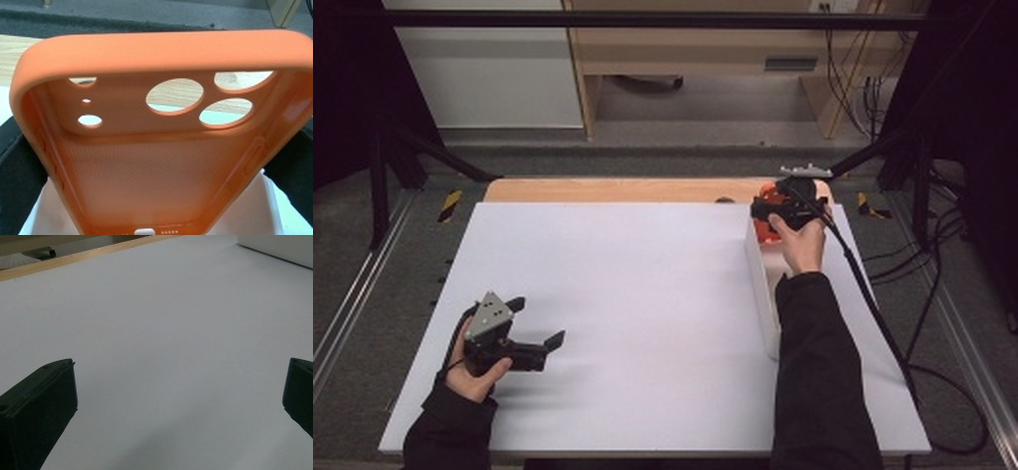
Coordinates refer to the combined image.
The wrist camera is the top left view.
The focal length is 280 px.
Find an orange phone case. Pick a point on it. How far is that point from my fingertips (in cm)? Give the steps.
Where the fingertips would meet: pixel (154, 119), depth: about 11.2 cm
Orange phone case: pixel (163, 143), depth: about 8.4 cm
Forward = object depth - fingertip depth = 8.4 - 11.2 = -2.8 cm
Right of the fingertips: about 0.0 cm
Down from the fingertips: about 0.5 cm
Distance = sqrt(forward^2 + right^2 + down^2) = sqrt((-2.8)^2 + 0.0^2 + 0.5^2) = 2.8 cm
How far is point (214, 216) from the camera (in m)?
0.142
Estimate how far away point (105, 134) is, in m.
0.082
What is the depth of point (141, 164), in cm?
9.4
